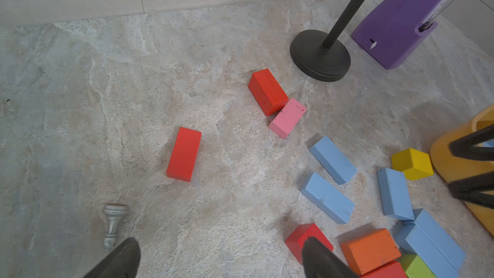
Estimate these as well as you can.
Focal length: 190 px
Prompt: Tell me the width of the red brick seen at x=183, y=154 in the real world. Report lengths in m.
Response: My estimate is 0.028 m.

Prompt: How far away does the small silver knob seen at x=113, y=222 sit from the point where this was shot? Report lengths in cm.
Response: Close to 18.9 cm.

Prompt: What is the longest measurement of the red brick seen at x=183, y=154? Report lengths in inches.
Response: I'd put the red brick seen at x=183, y=154 at 2.3 in.

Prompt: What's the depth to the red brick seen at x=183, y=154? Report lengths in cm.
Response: That's 22.7 cm.

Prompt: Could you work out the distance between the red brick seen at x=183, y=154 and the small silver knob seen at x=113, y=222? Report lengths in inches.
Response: Best guess: 3.7 in.

